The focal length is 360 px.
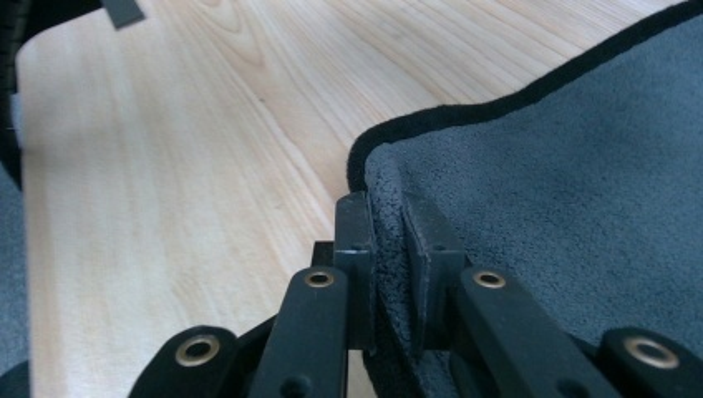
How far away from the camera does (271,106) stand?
17.7 cm

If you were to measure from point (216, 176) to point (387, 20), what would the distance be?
0.130 metres

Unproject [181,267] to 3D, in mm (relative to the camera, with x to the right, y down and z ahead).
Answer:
(-64, 26, 135)

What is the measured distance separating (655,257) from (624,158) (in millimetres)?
43

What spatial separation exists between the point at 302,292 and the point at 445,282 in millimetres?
29

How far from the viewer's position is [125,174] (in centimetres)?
16.5

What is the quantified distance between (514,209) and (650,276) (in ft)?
0.122

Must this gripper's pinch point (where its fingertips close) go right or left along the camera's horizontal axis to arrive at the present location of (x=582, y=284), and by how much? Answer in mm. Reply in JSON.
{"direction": "right", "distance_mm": 52}

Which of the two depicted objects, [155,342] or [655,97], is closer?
[155,342]

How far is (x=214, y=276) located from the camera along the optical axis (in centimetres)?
13.2

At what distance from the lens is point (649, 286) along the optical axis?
0.298ft

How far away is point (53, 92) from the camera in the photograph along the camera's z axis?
0.207 m

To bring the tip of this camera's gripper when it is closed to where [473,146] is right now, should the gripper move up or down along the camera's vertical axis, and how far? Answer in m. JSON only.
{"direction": "up", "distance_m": 0.027}

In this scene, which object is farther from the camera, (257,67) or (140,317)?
(257,67)

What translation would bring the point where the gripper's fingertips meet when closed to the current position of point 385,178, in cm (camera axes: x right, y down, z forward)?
(0.2, -1.3, 0.5)

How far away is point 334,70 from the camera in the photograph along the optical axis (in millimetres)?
187

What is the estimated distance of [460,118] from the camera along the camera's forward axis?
151 mm

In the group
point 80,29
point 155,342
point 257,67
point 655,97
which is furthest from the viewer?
point 80,29

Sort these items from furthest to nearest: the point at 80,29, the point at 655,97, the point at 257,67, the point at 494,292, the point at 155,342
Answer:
the point at 80,29, the point at 257,67, the point at 655,97, the point at 155,342, the point at 494,292

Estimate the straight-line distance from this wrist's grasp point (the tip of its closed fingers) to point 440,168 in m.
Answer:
0.036

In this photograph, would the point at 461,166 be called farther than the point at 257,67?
No

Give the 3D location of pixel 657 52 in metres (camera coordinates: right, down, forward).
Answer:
(0.141, -0.067, 0.164)

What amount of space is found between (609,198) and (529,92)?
2.78 inches

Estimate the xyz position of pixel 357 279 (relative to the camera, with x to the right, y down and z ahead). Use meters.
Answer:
(0.001, 0.017, 0.076)

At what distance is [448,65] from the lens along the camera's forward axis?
17.8 centimetres

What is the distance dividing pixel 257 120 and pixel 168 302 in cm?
9.0

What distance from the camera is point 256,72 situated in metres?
0.194
